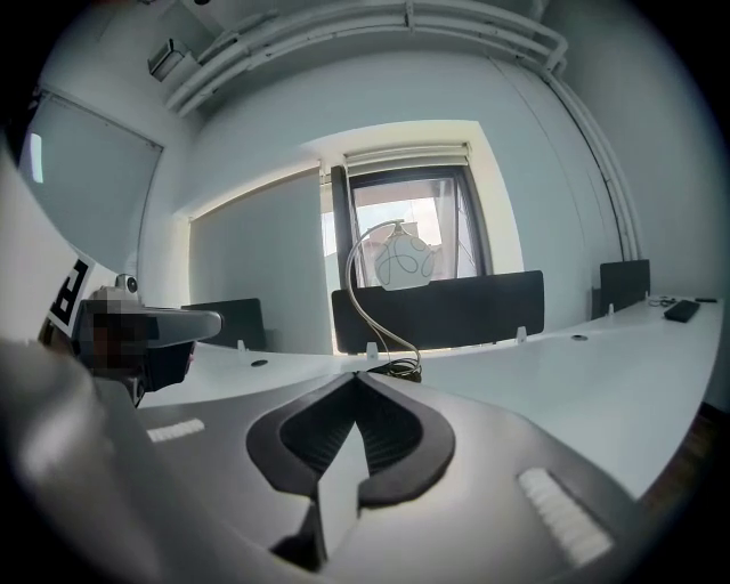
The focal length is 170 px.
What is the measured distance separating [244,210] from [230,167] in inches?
11.13

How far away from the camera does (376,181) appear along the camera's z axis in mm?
917

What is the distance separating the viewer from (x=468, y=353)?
1.657 ft

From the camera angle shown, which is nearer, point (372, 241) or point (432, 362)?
point (432, 362)

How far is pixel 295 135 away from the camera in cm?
67.3

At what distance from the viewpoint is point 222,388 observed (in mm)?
374

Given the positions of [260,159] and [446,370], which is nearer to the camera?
[446,370]

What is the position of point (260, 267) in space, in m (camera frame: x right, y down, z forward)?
(-0.572, -0.123, 0.866)

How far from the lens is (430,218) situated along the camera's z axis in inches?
39.62

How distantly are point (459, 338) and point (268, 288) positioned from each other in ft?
2.986

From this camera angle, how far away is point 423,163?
0.778 metres

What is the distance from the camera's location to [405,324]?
554 millimetres

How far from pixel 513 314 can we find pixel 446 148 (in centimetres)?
88.8

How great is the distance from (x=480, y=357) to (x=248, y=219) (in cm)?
131.0

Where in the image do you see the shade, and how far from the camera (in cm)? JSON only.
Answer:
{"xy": [399, 261], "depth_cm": 32.0}

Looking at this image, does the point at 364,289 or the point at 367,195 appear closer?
the point at 364,289

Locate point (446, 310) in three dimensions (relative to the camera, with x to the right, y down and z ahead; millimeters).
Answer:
(266, 69, 525)

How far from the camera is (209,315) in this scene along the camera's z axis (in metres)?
0.129
